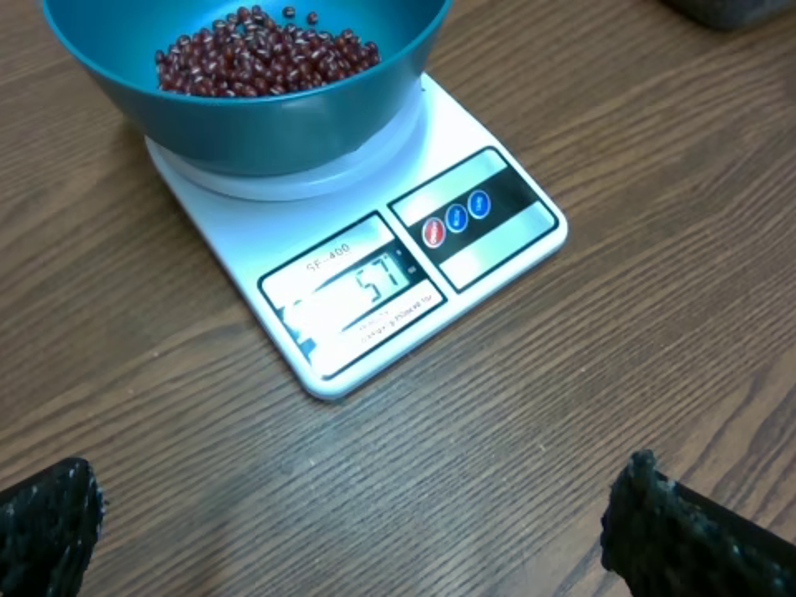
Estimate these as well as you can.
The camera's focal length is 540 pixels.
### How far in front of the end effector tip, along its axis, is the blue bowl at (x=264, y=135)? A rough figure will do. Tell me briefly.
0.13 m ahead.

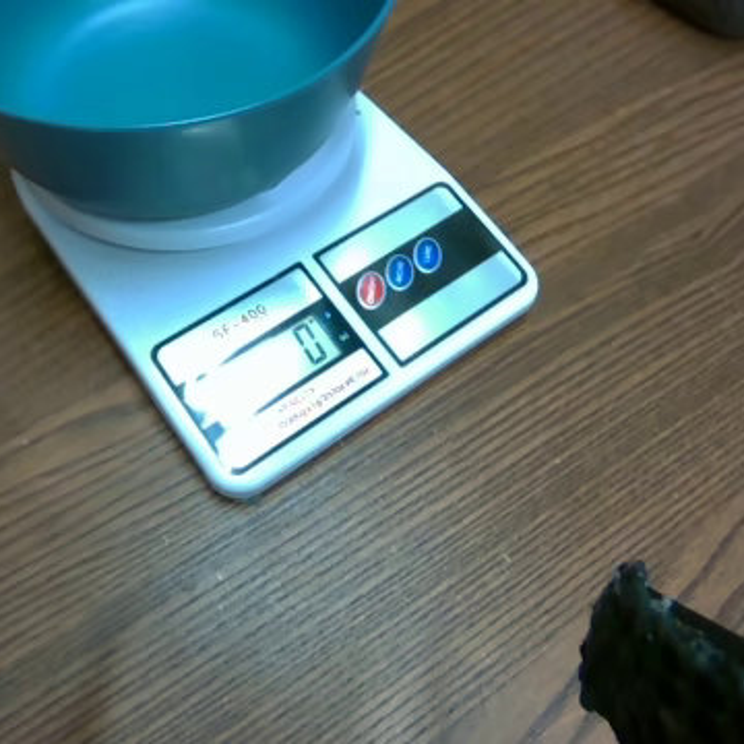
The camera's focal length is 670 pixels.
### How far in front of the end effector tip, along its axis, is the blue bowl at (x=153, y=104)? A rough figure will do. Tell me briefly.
0.22 m ahead.

